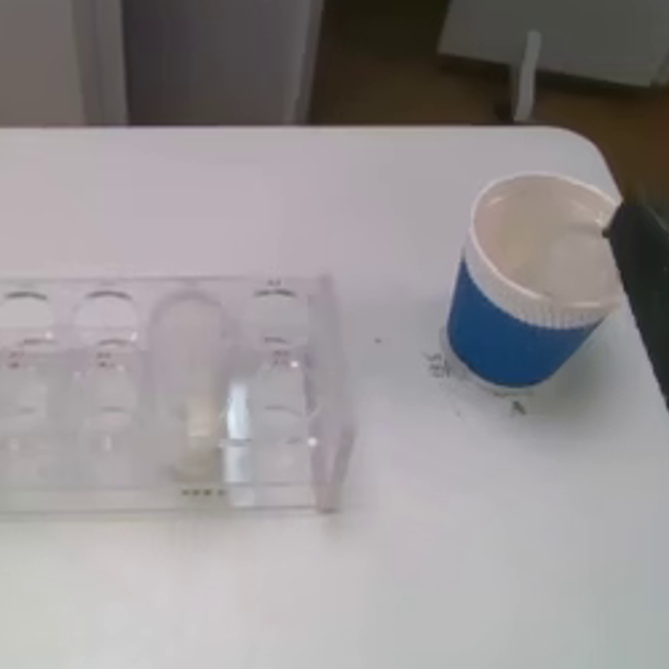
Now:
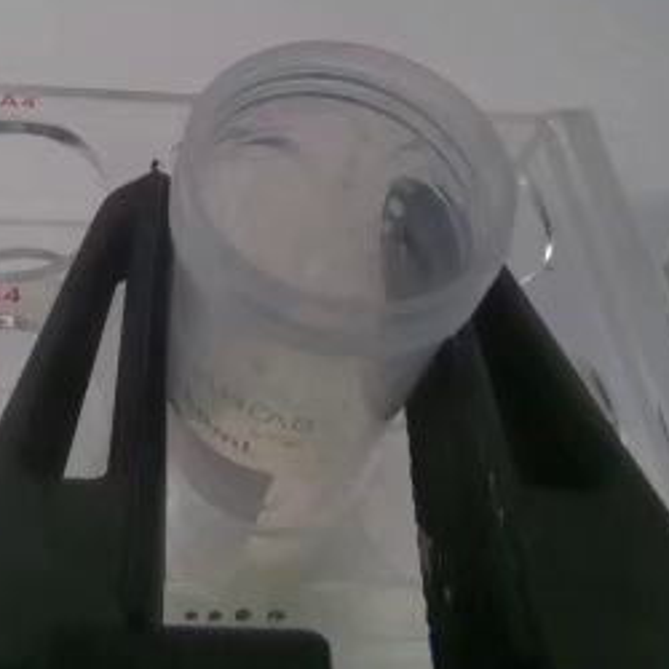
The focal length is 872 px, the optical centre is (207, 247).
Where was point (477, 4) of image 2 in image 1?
[355, 194]
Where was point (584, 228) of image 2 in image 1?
[323, 323]
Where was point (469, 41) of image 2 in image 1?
[347, 217]
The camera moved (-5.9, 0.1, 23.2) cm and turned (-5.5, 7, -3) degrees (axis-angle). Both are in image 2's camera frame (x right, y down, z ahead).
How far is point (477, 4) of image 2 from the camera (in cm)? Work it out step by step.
Match in image 1: (355, 194)
Lens distortion: small
Without the rotation = (355, 194) rotated by (5.5, -7, 3) degrees = (253, 115)
Shift in x = 253 - 477 = -224 px
Pixels from centre = 253 - 207 = 46 px
Depth = (focal length * move right - pixels from centre * move ahead) / shift = (872 * (-5.9) - 46 * 23.2) / (-224) = (-5144.8 - 1067.2) / (-224) = -6212 / (-224) = 27.7 cm
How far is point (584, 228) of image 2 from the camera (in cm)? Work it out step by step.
Match in image 1: (323, 323)
Lens distortion: small
Without the rotation = (323, 323) rotated by (5.5, -7, 3) degrees = (214, 242)
Shift in x = 214 - 584 = -370 px
Pixels from centre = 214 - 207 = 7 px
Depth = (focal length * move right - pixels from centre * move ahead) / shift = (872 * (-5.9) - 7 * 23.2) / (-370) = (-5144.8 - 162.4) / (-370) = -5307.2 / (-370) = 14.3 cm
